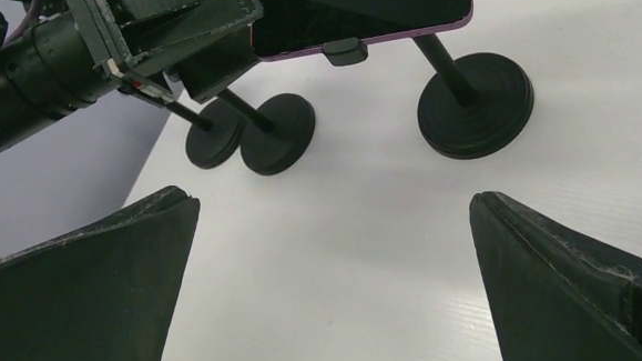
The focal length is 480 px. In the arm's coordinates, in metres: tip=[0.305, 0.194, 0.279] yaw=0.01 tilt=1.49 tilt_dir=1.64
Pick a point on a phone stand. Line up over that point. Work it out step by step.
Phone stand: at (476, 101)
Going straight down, the gripper lands at: (550, 349)
Offset right in the image ≈ -0.013 m
Offset up in the image ≈ 0.217 m
Image right, in the arm's axes = (cos(yaw), sin(yaw)) = (cos(0.01), sin(0.01)) = (1.000, 0.010)
Image up, in the arm's axes = (-sin(yaw), cos(yaw)) = (-0.010, 1.000)
Move = offset right · image right + offset up · image up = -0.013 · (1.000, 0.010) + 0.217 · (-0.010, 1.000) = (-0.015, 0.217) m
Target = tip + move = (0.305, 0.194) + (-0.015, 0.217) = (0.290, 0.411) m
Length of the move = √((-0.015)² + 0.217²) = 0.218 m
Lined up before moving (within 0.02 m)? 0.218 ≥ 0.02, so no
